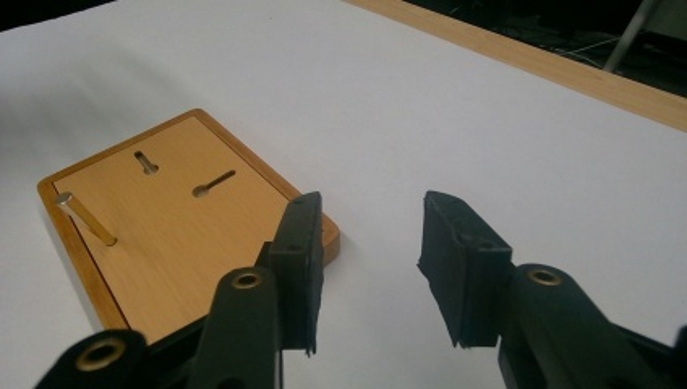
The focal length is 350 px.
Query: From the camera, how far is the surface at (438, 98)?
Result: ~317 mm
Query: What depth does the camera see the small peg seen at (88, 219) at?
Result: ~184 mm
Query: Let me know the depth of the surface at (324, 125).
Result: ~295 mm
